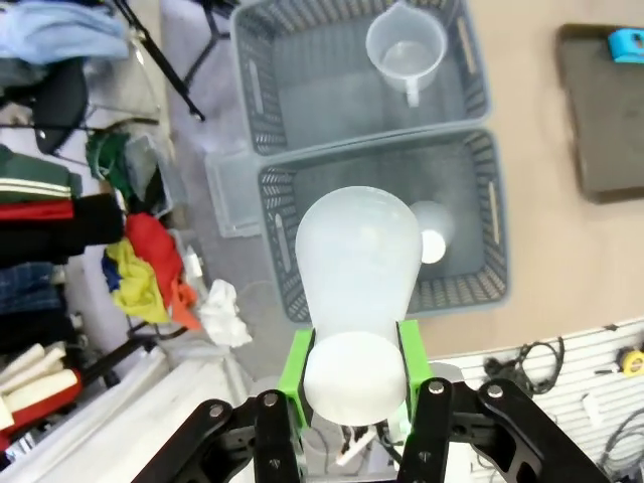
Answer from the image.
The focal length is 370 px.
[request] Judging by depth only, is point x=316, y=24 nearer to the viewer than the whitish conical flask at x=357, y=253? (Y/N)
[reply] N
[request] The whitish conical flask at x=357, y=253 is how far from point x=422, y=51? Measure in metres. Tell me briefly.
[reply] The distance from point x=422, y=51 to the whitish conical flask at x=357, y=253 is 0.442m.
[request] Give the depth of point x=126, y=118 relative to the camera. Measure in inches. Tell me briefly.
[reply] From the lens, point x=126, y=118 is about 59.4in away.
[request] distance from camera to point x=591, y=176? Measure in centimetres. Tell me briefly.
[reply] The camera sees point x=591, y=176 at a depth of 46.0cm.
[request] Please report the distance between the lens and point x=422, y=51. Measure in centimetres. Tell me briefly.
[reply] Point x=422, y=51 sits 48.0cm from the camera.
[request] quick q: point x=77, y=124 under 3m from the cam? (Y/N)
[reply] Y
